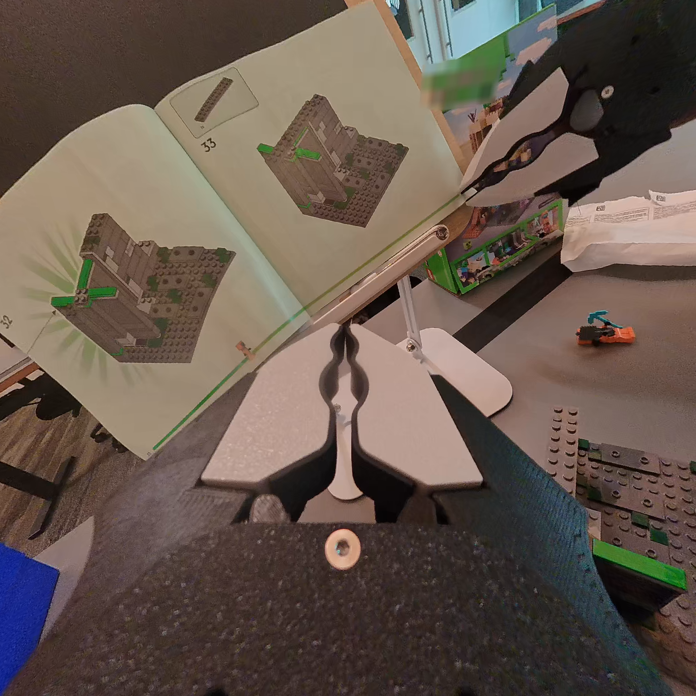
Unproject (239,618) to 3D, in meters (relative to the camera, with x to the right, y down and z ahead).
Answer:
(-0.015, 0.038, 0.041)

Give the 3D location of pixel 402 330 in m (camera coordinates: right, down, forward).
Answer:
(0.084, -0.027, 0.455)

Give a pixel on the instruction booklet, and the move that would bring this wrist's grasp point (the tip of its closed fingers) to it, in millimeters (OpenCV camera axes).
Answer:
[233, 211], offset (-83, -92, 71)

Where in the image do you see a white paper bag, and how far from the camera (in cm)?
(632, 234), 35.4 cm

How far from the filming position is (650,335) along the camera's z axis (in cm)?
29.1

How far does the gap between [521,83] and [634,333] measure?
26.0cm

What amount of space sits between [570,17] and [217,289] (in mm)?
3593

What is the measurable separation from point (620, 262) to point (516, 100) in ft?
0.84

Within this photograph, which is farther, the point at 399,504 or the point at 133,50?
the point at 133,50

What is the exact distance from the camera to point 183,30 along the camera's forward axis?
7.89 inches

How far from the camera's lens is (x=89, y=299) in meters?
0.19

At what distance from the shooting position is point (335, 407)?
0.35 meters

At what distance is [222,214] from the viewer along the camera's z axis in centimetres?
20.5

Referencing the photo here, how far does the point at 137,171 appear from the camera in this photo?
187 millimetres

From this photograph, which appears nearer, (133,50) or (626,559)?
(626,559)

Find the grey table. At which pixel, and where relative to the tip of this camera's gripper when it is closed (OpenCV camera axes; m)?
(546, 361), offset (0.217, 0.024, 0.174)

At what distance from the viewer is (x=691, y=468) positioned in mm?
207

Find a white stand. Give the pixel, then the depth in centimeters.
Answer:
(463, 372), 34.8 centimeters

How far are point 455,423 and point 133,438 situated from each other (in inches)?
9.22

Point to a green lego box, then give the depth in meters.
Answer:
(501, 245), 0.430 meters

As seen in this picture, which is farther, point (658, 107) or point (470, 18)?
point (470, 18)

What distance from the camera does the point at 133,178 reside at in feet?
0.61
